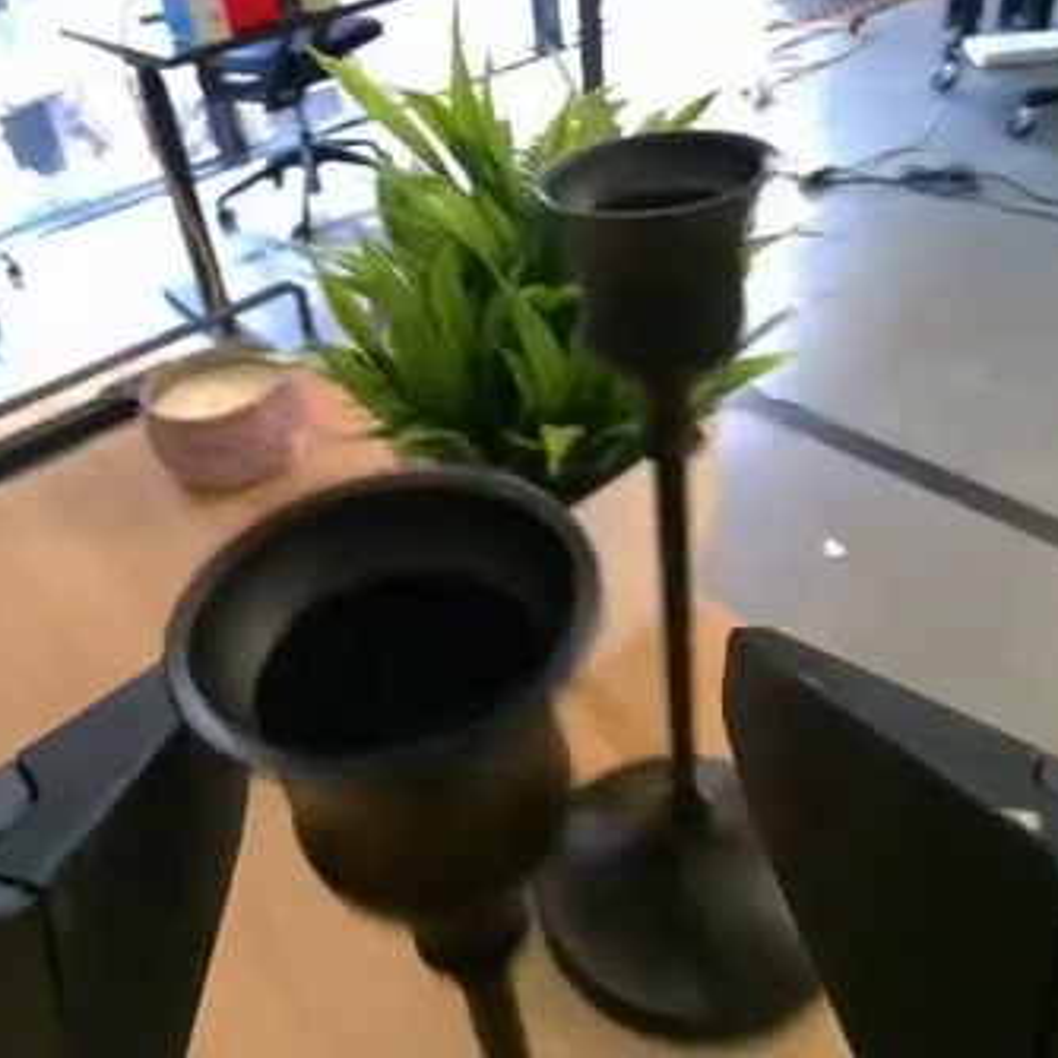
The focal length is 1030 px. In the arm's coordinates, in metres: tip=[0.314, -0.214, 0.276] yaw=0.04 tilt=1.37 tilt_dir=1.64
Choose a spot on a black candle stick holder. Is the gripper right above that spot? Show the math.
Black candle stick holder: pixel (657, 894)
Spot straight below the gripper: (514, 667)
Offset right in the image ≈ 0.020 m
Offset up in the image ≈ 0.057 m, after correcting for the viewing angle (in raw pixels, the point is below the landing spot)
Image right, in the arm's axes = (cos(yaw), sin(yaw)) = (cos(0.04), sin(0.04)) = (0.999, 0.040)
Image up, in the arm's axes = (-sin(yaw), cos(yaw)) = (-0.040, 0.999)
Move = offset right × image right + offset up × image up = 0.020 × (0.999, 0.040) + 0.057 × (-0.040, 0.999) = (0.018, 0.058) m
Goal = tip + move = (0.314, -0.214) + (0.018, 0.058) = (0.332, -0.156) m
Distance to move = √(0.018² + 0.058²) = 0.061 m
Lined up (within 0.02 m)? 0.061 ≥ 0.02, so no
